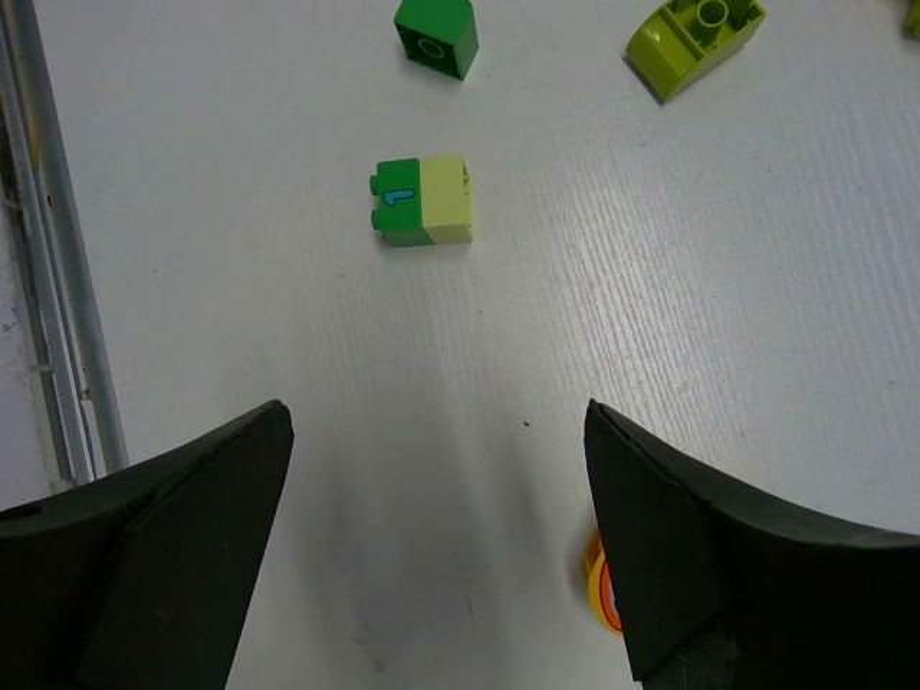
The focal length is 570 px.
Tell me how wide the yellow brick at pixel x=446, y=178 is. 0.9 inches
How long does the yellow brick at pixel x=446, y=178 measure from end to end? 1.5 inches
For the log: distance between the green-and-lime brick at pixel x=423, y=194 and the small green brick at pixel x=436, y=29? 3.0 inches
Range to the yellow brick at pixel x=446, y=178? 9.7 inches
